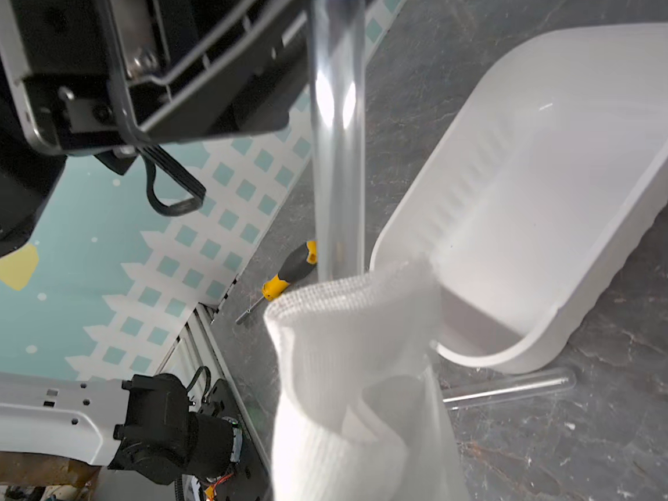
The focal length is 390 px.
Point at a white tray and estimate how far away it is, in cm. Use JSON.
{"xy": [570, 145], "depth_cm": 33.1}
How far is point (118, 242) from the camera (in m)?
0.64
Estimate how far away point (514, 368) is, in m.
0.26
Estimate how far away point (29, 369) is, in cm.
64.3
